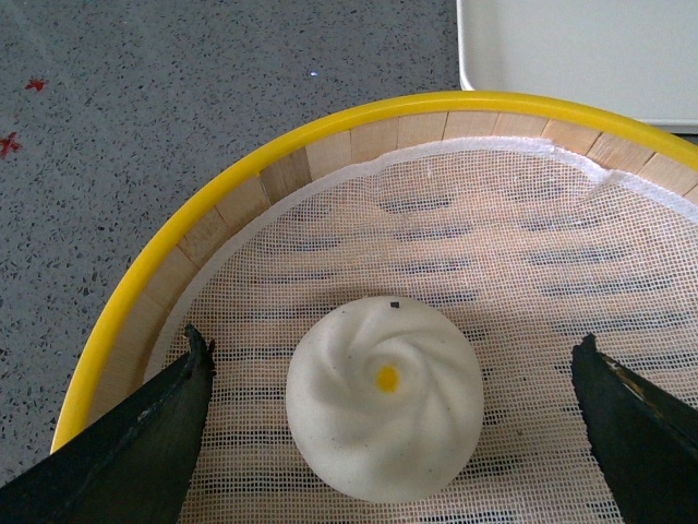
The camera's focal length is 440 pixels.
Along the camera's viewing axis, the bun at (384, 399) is 4.2 in out.
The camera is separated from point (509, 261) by 6.2 in.
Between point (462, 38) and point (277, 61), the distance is 4.1 in.
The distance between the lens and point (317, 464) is 4.4 in.
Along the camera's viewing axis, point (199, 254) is 5.5 in out.
